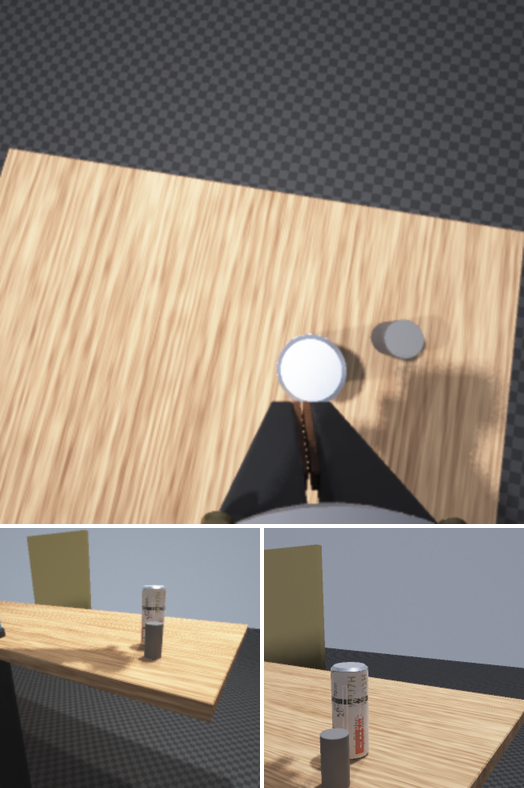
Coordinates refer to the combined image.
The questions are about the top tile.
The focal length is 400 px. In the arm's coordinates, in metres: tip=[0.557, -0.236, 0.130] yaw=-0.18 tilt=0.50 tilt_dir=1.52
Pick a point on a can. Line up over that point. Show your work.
Can: pixel (310, 369)
Where the gripper would land: (296, 361)
Offset right in the image ≈ 0.011 m
Offset up in the image ≈ -0.005 m
Image right, in the arm's axes = (cos(yaw), sin(yaw)) = (cos(-0.18), sin(-0.18)) = (0.984, -0.179)
Image up, in the arm's axes = (-sin(yaw), cos(yaw)) = (0.179, 0.984)
Move = offset right × image right + offset up × image up = 0.011 × (0.984, -0.179) + (-0.005) × (0.179, 0.984) = (0.010, -0.007) m
New position = tip + move = (0.557, -0.236) + (0.010, -0.007) = (0.567, -0.243) m
Length of the move = √(0.010² + (-0.007)²) = 0.012 m
Lined up before the move (within 0.02 m)? 0.012 < 0.02, so yes
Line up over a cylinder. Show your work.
Cylinder: pixel (397, 338)
Where the gripper would land: (296, 361)
Offset right in the image ≈ 0.092 m
Offset up in the image ≈ 0.018 m
Image right, in the arm's axes = (cos(yaw), sin(yaw)) = (cos(-0.18), sin(-0.18)) = (0.984, -0.179)
Image up, in the arm's axes = (-sin(yaw), cos(yaw)) = (0.179, 0.984)
Move = offset right × image right + offset up × image up = 0.092 × (0.984, -0.179) + 0.018 × (0.179, 0.984) = (0.094, 0.001) m
New position = tip + move = (0.557, -0.236) + (0.094, 0.001) = (0.651, -0.235) m
Length of the move = √(0.094² + 0.001²) = 0.094 m
Lined up before the move (within 0.02 m)? 0.094 ≥ 0.02, so no
